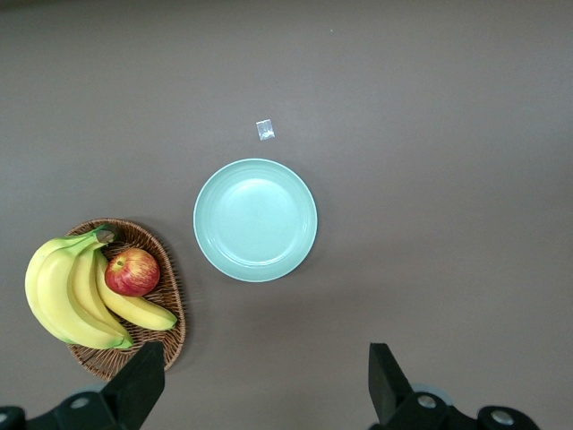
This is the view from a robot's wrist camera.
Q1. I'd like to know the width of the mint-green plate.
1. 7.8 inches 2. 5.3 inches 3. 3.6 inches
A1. 1. 7.8 inches

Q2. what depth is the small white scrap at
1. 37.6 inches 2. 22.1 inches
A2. 2. 22.1 inches

